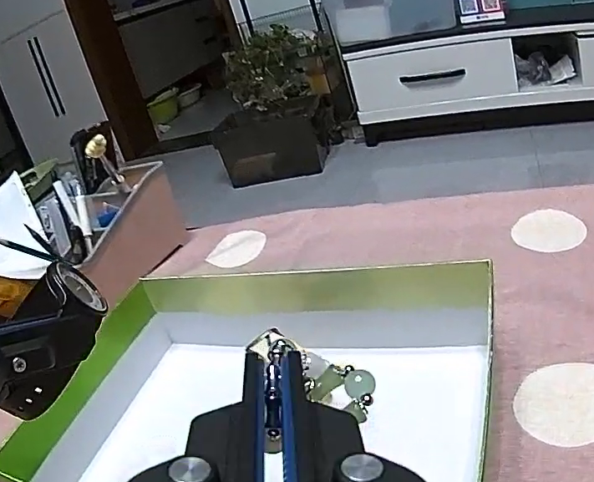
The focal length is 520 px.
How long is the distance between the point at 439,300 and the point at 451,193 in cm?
121.7

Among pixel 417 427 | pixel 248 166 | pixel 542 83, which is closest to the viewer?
pixel 417 427

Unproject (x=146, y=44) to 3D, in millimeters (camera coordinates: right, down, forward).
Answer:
(-971, -1281, 3082)

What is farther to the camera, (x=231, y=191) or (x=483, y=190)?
(x=231, y=191)

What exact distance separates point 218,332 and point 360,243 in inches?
6.90

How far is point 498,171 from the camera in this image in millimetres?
1513

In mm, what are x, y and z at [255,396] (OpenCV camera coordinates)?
(-9, 33, 105)

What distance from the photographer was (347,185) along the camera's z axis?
5.630 ft

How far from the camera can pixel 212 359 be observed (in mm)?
410

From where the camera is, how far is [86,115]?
8.810ft

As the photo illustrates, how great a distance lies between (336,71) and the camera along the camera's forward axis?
1983mm

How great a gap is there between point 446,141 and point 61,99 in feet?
7.028

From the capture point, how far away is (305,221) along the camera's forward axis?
0.570m

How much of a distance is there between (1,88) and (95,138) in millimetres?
2954

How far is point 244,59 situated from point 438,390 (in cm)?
187.8

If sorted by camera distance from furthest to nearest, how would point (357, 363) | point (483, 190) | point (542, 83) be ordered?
point (542, 83) → point (483, 190) → point (357, 363)

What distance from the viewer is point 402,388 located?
0.332 m

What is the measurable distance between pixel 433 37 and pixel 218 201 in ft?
3.232

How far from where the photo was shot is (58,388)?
0.186 metres

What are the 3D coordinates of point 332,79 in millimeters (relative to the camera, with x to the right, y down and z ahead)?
(142, -639, 1973)

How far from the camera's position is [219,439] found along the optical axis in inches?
3.62

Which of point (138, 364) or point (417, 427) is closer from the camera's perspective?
point (417, 427)

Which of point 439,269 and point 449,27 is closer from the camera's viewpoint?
point 439,269
